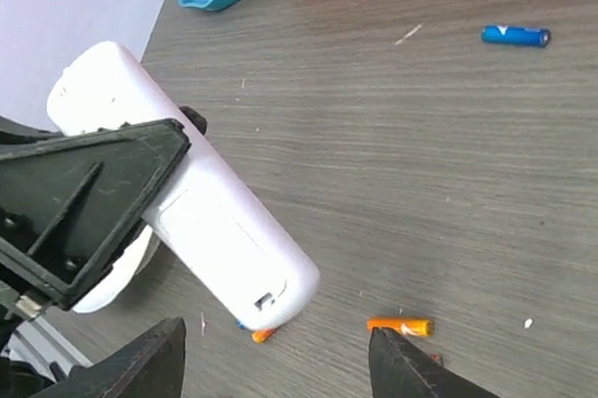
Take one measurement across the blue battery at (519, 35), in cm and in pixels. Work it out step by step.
True size ~ 4.2 cm
Edge pixels: (481, 33), (550, 38)
Size in pixels = sqrt((550 - 481)**2 + (38 - 33)**2) = 69 px
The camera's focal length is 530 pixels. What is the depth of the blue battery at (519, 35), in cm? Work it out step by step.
Depth = focal length * true size / size in pixels = 530 * 4.2 / 69 = 32.3 cm
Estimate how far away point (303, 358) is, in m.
0.39
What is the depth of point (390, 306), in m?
0.35
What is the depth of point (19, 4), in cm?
62.9
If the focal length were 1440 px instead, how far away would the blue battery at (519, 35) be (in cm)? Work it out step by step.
Depth = focal length * true size / size in pixels = 1440 * 4.2 / 69 = 87.7 cm
